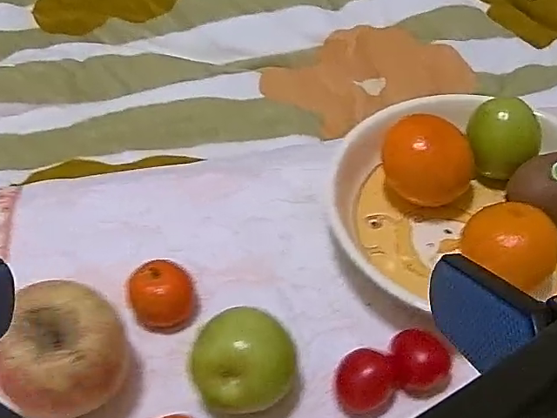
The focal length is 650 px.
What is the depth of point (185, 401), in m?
0.317
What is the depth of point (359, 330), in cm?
34.4
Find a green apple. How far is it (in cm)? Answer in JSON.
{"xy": [503, 138], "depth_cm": 39.6}
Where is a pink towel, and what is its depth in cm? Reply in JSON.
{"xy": [258, 207], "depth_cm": 42.6}
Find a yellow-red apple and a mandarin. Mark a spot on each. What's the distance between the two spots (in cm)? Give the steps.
Yellow-red apple: at (57, 351), depth ≈ 28.5 cm
Mandarin: at (161, 292), depth ≈ 34.7 cm
Offset in the image plane ≈ 4.6 cm
Depth offset = 34.7 − 28.5 = 6.2 cm
Total distance = √(offset in the image plane² + depth offset²) = √(4.6² + 6.2²) = 7.7 cm
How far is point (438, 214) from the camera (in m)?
0.399
